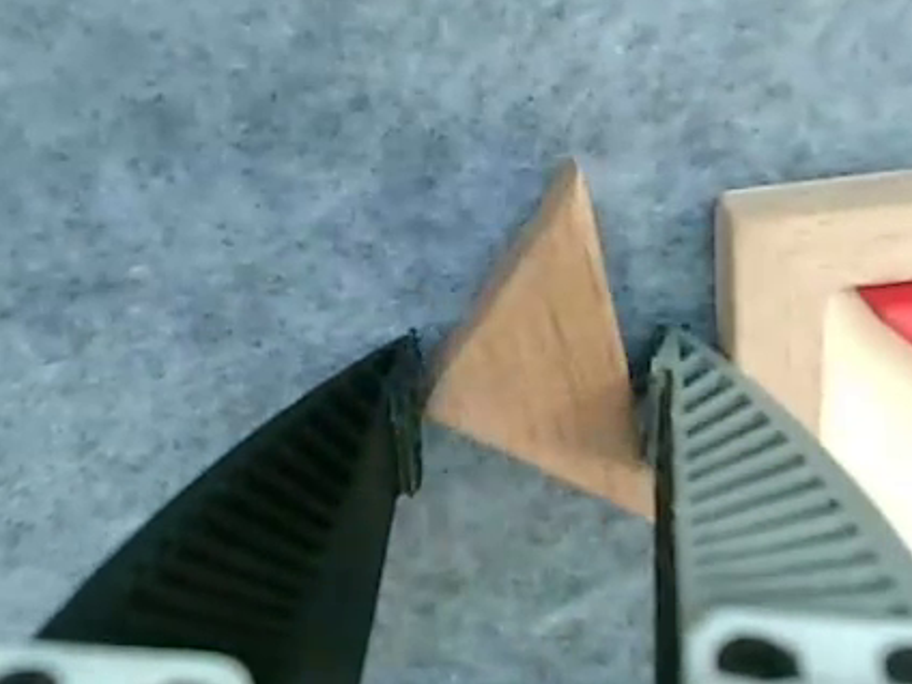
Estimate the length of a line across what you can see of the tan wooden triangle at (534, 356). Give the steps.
True span ≈ 2.2 cm
Endpoints: (437, 378), (619, 337)
Apparent span = √((619 − 437)² + (378 − 337)²) = 187 px
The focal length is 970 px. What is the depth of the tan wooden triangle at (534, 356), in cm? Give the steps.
Distance = focal length × true span ÷ apparent span = 970 × 2.2 ÷ 187 = 11.4 cm
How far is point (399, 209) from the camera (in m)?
0.109
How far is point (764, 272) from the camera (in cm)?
10.7
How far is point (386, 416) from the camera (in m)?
0.112
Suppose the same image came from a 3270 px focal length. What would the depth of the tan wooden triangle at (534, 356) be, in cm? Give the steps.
Distance = focal length × true span ÷ apparent span = 3270 × 2.2 ÷ 187 = 38.5 cm
